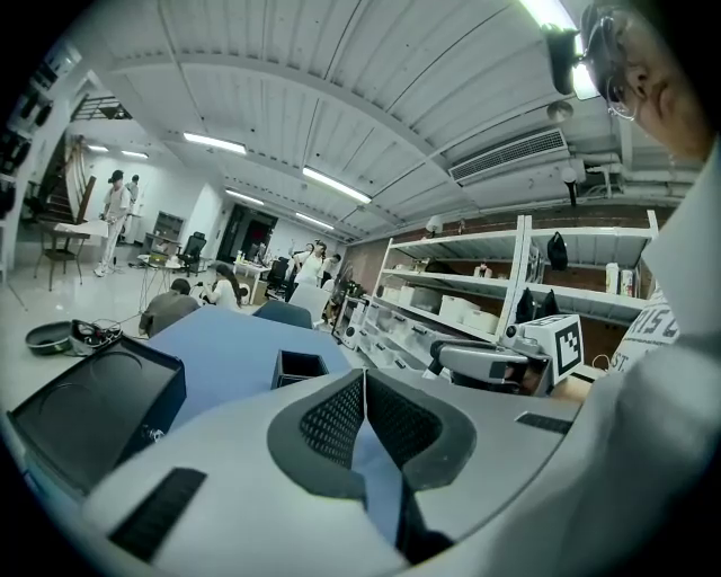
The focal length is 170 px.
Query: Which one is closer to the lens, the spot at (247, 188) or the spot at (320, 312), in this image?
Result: spot at (320, 312)
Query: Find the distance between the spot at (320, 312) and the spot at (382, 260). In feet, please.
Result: 9.3
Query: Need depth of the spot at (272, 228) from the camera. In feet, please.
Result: 15.1
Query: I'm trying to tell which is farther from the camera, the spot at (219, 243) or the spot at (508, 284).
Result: spot at (219, 243)
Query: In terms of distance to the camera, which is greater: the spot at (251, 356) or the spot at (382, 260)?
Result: spot at (382, 260)
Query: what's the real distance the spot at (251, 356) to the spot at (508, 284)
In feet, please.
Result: 5.0
